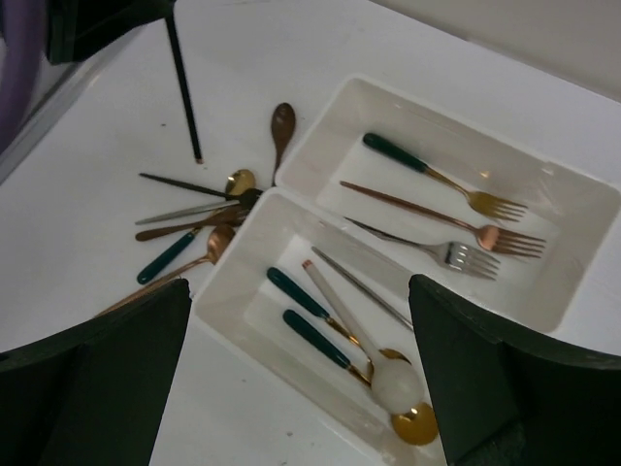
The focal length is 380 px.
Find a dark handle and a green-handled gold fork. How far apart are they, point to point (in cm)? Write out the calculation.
Dark handle: pixel (292, 317), depth ≈ 39.8 cm
Green-handled gold fork: pixel (495, 208), depth ≈ 39.8 cm
Offset across the image ≈ 24.0 cm
Depth offset = 39.8 - 39.8 = 0.0 cm
Total distance = sqrt(offset across the image^2 + depth offset^2) = sqrt(24.0^2 + 0.0^2) = 24.0 cm
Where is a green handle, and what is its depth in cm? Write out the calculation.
Pixel: (374, 141)
Edges: (363, 136), (426, 167)
Apparent span = sqrt((426 - 363)^2 + (167 - 136)^2) = 70 px
Actual span ≈ 8.0 cm
Distance = focal length * actual span / apparent span = 380 * 8.0 / 70 = 43.4 cm
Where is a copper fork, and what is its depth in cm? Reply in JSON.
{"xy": [499, 240], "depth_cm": 38.7}
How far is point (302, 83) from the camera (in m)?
0.497
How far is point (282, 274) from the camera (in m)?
0.412
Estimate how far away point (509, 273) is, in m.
0.382
